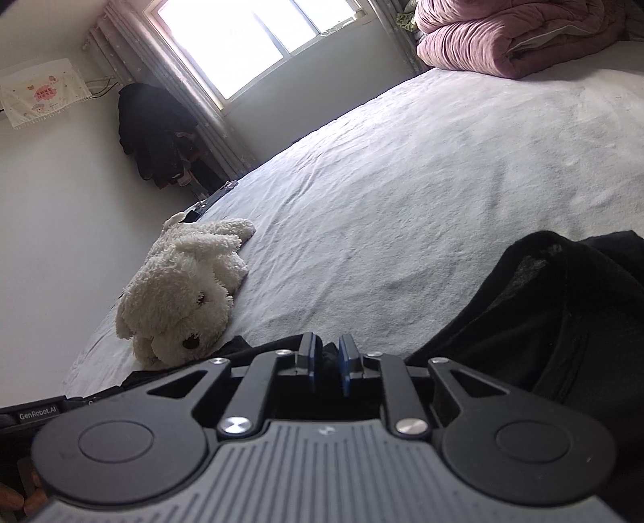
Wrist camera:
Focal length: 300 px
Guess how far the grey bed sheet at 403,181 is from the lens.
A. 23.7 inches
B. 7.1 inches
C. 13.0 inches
C
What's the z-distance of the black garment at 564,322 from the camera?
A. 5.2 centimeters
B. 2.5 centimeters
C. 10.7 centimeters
C
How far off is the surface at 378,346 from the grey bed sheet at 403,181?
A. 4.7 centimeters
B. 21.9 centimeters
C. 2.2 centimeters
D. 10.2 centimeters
B
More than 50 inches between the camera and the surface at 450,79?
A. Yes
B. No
B
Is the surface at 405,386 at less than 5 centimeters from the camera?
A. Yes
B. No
B
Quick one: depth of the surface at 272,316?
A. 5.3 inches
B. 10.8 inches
B
